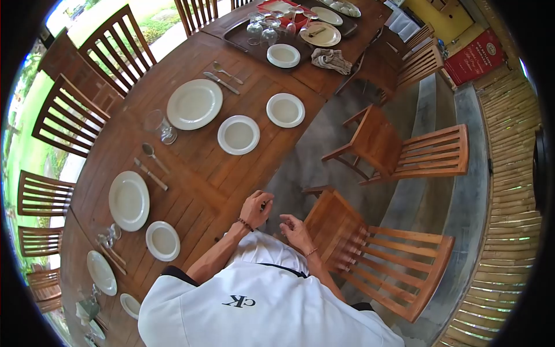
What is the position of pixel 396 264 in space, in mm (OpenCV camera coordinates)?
(578, 445, 614)

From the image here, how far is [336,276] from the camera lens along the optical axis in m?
1.028

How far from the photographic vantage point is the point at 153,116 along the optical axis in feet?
1.801

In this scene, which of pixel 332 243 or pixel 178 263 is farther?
pixel 332 243

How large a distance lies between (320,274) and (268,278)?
185 millimetres

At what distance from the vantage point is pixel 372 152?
1013 millimetres

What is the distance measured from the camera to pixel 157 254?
0.498 metres

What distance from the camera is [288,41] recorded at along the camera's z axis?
0.711 m

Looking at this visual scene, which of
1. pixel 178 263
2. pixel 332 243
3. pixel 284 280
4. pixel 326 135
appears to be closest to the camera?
pixel 284 280

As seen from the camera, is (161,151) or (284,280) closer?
(284,280)

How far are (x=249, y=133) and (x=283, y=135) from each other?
12.5cm

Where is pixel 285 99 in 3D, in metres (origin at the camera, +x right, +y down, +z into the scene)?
(0.039, -0.273, 0.640)

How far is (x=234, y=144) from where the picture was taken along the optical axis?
0.603m

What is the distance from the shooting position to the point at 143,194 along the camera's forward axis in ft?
1.643

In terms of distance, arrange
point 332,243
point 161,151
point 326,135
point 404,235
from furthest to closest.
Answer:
point 326,135 → point 332,243 → point 404,235 → point 161,151

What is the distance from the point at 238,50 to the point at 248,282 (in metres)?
0.869

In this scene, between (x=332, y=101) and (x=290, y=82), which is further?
(x=332, y=101)

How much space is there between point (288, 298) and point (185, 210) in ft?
1.500

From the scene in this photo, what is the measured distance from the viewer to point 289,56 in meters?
0.678

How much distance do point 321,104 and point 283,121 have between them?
0.203 metres

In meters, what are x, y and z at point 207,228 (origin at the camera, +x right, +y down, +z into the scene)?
(-0.229, 0.194, 0.552)

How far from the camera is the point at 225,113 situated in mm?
624

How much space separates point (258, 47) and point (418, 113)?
217.1cm
